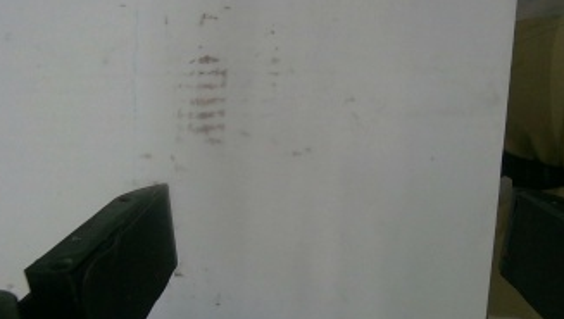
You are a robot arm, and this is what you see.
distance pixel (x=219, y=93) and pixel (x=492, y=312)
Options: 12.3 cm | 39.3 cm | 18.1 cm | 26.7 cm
39.3 cm

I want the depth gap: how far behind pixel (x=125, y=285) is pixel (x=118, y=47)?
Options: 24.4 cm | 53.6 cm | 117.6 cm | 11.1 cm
24.4 cm

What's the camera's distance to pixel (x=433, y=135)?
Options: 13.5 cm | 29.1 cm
29.1 cm

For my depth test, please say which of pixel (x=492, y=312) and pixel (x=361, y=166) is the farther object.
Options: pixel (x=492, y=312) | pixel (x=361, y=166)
pixel (x=492, y=312)

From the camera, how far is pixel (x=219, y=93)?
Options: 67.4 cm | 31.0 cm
31.0 cm

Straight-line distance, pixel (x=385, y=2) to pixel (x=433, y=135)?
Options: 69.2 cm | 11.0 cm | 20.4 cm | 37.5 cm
11.0 cm

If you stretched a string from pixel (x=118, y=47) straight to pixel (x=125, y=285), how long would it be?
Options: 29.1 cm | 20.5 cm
29.1 cm

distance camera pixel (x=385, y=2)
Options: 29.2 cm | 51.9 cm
29.2 cm

